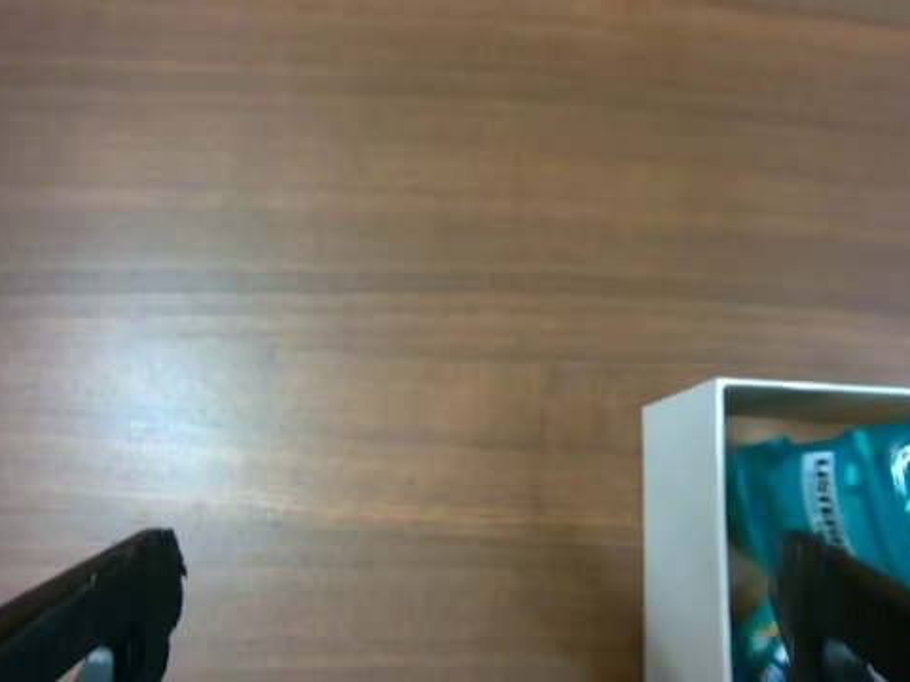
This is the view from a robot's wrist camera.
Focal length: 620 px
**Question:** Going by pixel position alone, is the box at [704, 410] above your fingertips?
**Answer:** Yes.

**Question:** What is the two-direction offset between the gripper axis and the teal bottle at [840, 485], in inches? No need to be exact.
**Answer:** Move the gripper 6 inches right and 4 inches down.

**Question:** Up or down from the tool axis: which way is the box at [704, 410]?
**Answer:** To aim directly at the box at [704, 410], the end effector must shift, in its own frame, down.

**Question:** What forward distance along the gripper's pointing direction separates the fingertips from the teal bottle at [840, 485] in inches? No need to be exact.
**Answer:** Around 5 inches to go.

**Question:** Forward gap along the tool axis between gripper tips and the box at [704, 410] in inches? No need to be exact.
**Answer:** 7 inches along the approach axis.

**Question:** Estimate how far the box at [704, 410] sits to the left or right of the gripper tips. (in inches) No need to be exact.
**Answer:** I'd say 4 inches right.

